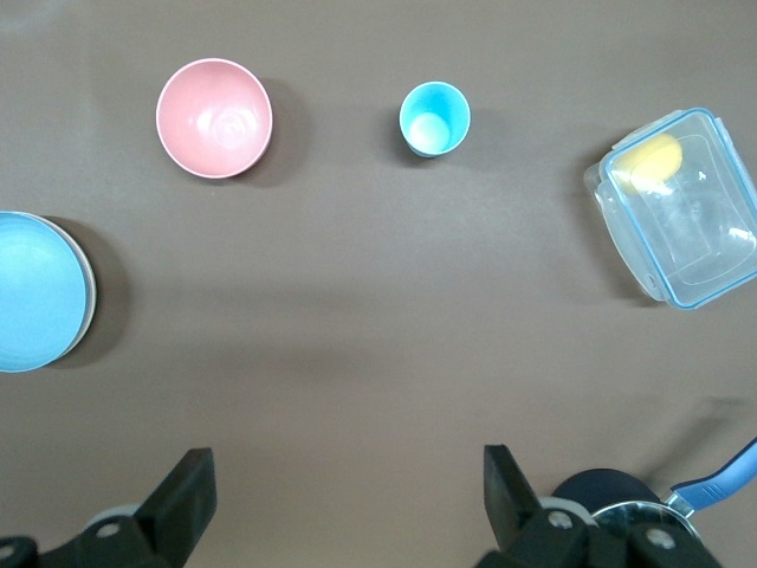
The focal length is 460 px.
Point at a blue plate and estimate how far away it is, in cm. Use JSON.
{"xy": [37, 291], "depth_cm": 57.7}
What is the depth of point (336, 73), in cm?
55.9
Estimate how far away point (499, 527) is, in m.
0.129
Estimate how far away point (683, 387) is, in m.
0.593
